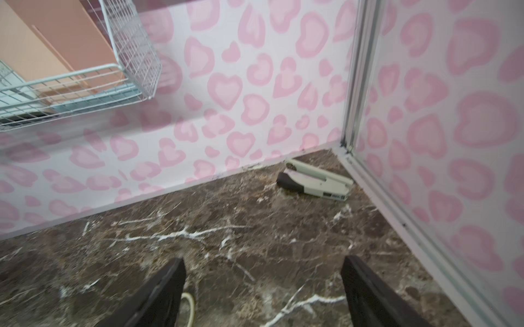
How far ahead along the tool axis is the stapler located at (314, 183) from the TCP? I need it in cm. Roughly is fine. 26 cm
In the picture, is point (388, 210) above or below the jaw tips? above
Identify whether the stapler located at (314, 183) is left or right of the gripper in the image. right
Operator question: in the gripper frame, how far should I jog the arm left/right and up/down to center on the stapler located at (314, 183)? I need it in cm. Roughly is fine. right 11 cm, down 12 cm
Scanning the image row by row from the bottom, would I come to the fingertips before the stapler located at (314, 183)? yes
